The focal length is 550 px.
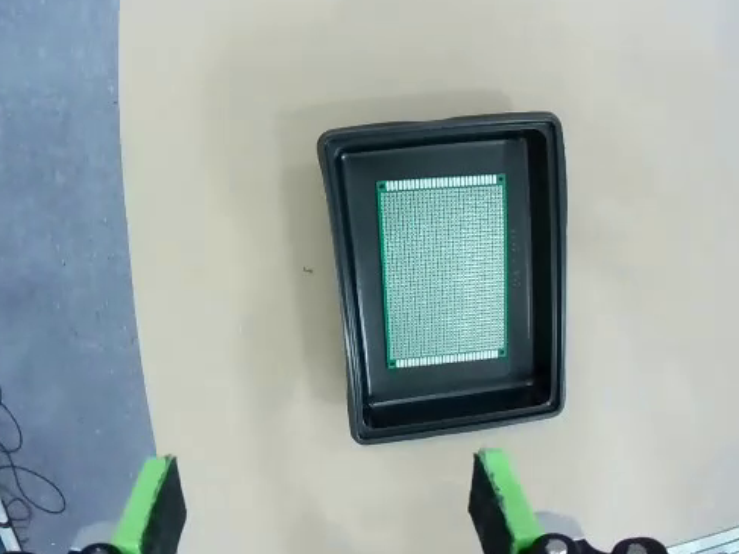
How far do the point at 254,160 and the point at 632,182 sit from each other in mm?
243

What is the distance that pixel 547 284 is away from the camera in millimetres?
320

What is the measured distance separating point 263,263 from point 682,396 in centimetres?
33.2

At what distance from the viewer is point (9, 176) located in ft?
3.60

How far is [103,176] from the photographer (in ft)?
3.68

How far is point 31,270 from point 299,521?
1121 mm

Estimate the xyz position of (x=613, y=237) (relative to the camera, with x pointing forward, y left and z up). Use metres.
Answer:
(0.339, -0.163, 0.027)

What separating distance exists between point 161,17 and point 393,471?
33.6cm

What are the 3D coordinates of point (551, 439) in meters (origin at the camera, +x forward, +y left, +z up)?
(0.374, -0.135, -0.117)

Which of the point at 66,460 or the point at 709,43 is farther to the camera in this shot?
the point at 66,460

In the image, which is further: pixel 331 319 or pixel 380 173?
pixel 331 319

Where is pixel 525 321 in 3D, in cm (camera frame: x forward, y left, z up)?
(34.7, -10.2, -2.8)

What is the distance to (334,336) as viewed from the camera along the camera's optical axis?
34.1 centimetres

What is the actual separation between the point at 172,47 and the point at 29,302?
45.93 inches

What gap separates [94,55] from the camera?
1052mm

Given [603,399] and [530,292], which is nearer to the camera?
[530,292]

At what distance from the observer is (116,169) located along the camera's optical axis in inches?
44.10

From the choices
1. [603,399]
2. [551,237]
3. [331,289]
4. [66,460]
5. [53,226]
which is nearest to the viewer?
[551,237]

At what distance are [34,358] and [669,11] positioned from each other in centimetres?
145.9

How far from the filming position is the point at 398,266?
13.03 inches

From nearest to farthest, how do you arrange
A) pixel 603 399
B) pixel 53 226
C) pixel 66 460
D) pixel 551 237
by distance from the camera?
pixel 551 237 < pixel 603 399 < pixel 53 226 < pixel 66 460

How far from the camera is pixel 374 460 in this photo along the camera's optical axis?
366 mm

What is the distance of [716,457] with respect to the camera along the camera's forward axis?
0.40 metres
